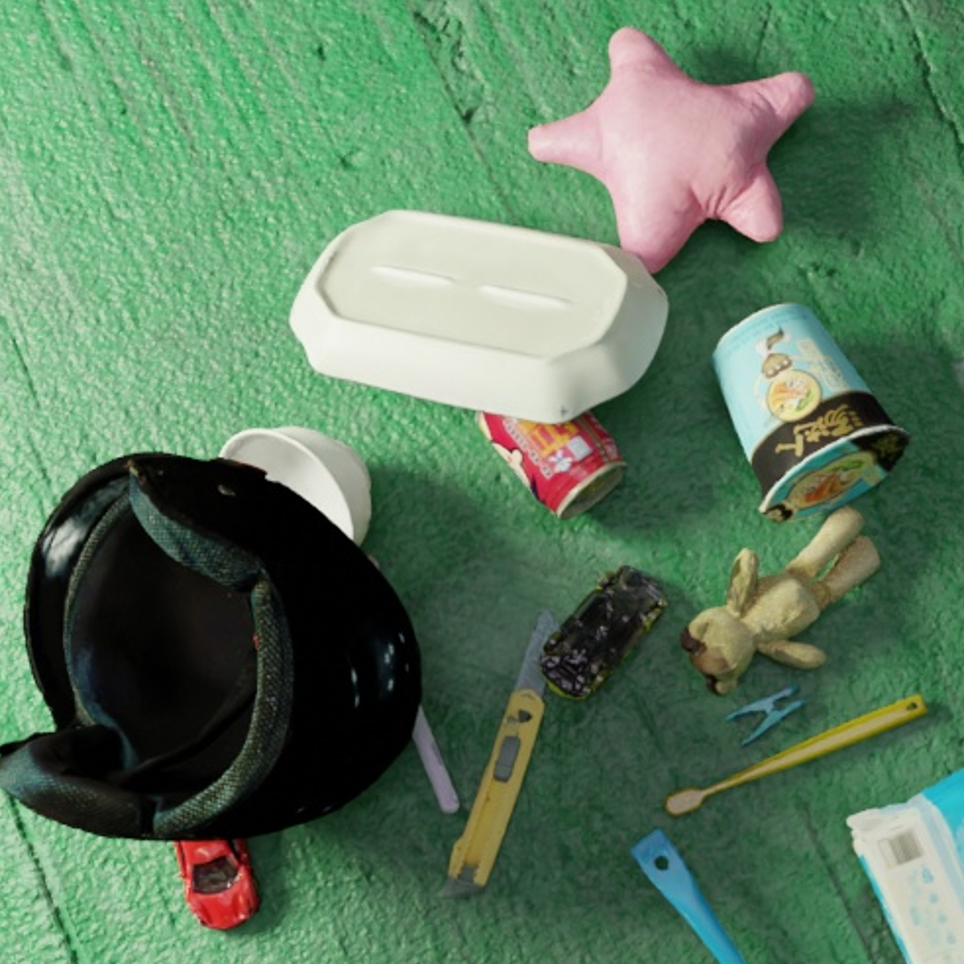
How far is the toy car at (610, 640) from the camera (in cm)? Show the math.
Opposite edges: (651, 576), (551, 689)
Actual span ~ 10.3 cm
Apparent span = sqrt((651 - 551)**2 + (689 - 576)**2) = 151 px
Focal length ~ 1800 px
Depth = focal length * actual span / apparent span = 1800 * 10.3 / 151 = 122.8 cm
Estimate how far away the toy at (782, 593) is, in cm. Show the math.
Opposite edges: (680, 644), (880, 562)
Actual span ~ 14.7 cm
Apparent span = sqrt((880 - 680)**2 + (644 - 562)**2) = 216 px
Depth = focal length * actual span / apparent span = 1800 * 14.7 / 216 = 122.5 cm
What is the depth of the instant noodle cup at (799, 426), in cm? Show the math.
Opposite edges: (781, 303), (844, 505)
Actual span ~ 14.4 cm
Apparent span = sqrt((844 - 781)**2 + (505 - 303)**2) = 212 px
Depth = focal length * actual span / apparent span = 1800 * 14.4 / 212 = 122.3 cm
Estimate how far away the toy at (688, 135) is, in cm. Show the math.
Opposite edges: (527, 133), (782, 203)
Actual span ~ 18.6 cm
Apparent span = sqrt((782 - 527)**2 + (203 - 133)**2) = 264 px
Depth = focal length * actual span / apparent span = 1800 * 18.6 / 264 = 126.8 cm
